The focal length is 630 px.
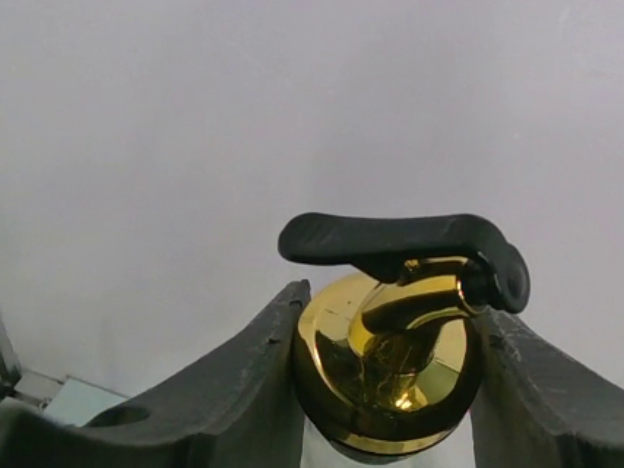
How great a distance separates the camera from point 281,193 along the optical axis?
0.386m

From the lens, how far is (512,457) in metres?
0.086

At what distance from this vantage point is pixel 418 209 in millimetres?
359

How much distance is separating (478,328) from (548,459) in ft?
0.176

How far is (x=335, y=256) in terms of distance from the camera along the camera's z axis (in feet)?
0.329

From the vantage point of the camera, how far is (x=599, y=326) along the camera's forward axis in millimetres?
372

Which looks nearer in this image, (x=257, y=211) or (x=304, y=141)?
(x=304, y=141)

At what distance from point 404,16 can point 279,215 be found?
156mm

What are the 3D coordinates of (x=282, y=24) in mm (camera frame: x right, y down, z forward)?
(-13, -103, 310)

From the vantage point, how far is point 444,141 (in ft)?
1.060

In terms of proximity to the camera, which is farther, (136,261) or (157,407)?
(136,261)

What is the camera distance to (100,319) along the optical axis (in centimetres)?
54.8

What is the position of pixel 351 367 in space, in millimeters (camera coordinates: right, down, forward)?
(7, 24, 113)

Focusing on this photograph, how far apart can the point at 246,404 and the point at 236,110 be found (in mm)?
288

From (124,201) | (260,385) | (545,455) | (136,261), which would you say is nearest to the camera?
(545,455)

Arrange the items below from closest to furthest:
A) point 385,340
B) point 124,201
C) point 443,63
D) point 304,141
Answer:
point 385,340
point 443,63
point 304,141
point 124,201

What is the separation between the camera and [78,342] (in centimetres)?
58.7

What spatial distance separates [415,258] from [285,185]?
0.281 m

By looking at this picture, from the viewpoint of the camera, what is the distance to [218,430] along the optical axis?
0.236 ft

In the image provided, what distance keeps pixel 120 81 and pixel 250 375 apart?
0.309 m

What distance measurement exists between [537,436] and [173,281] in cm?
42.9

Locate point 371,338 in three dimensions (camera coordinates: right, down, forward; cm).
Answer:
(1.1, 1.9, 11.2)
